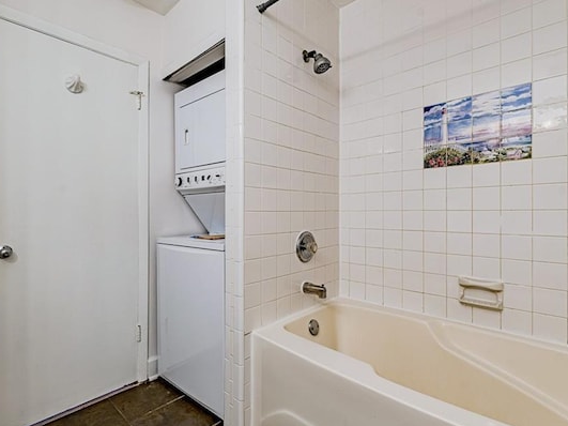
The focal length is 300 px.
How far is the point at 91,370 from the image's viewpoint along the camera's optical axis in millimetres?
1737

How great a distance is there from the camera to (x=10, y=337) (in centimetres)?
147

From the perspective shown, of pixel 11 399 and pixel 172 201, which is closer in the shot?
pixel 11 399

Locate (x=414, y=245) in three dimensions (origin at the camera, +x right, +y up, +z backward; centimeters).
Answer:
(73, -18, -172)

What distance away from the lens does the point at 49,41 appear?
1.58 m

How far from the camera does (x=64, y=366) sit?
1642 millimetres

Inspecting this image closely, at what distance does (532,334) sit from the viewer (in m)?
1.39

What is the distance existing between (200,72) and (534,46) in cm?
186

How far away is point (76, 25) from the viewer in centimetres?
168

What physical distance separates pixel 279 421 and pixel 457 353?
883 millimetres

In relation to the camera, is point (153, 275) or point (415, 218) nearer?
point (415, 218)

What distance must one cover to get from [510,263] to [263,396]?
1306 mm

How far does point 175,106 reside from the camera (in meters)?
2.13

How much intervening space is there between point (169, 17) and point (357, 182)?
1.71 meters

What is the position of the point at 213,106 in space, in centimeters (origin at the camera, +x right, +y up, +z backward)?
(-44, 66, -186)

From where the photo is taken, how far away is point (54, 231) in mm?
1609

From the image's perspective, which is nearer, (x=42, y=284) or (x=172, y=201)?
(x=42, y=284)

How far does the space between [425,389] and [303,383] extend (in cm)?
70

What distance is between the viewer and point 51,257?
1602 mm

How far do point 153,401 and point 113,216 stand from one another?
1122 millimetres

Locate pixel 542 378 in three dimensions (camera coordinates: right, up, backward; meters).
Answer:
(1.07, -0.69, -1.29)
